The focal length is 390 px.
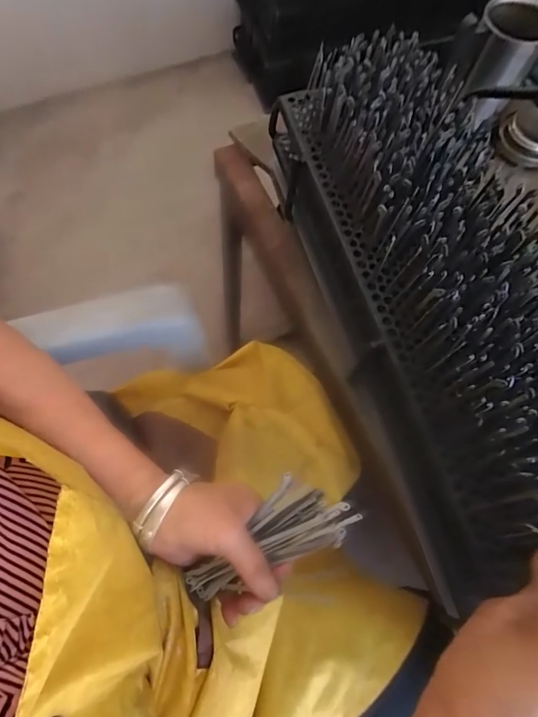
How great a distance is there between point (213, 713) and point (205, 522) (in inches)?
5.36

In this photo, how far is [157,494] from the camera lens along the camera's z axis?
9.54 inches

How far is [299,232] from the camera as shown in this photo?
0.47 m

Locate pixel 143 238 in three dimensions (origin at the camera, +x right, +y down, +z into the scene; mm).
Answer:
(-389, -350, 1202)

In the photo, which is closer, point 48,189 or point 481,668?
point 481,668

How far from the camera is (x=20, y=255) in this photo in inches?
47.17

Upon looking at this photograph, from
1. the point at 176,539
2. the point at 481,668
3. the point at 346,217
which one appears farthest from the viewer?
the point at 346,217

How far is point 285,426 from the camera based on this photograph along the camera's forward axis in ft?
1.23

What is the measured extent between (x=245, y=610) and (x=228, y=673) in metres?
0.05

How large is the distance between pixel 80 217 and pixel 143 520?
1.17m

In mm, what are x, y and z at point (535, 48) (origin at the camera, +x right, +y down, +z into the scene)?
(259, -300, 479)

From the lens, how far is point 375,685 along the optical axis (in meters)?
0.31

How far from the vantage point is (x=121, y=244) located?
120.4 centimetres

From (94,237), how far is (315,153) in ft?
3.20

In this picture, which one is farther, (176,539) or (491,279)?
(491,279)

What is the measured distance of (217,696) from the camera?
228 millimetres

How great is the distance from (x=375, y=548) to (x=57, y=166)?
4.281 ft

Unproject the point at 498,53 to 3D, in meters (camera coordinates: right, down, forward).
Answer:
(0.231, -0.307, 0.492)

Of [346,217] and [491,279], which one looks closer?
[491,279]

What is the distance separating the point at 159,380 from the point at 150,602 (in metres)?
0.24

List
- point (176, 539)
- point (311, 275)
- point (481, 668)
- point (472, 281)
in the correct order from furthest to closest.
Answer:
point (311, 275), point (472, 281), point (176, 539), point (481, 668)

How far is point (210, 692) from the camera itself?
225 millimetres

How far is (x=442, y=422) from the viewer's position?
1.009 feet
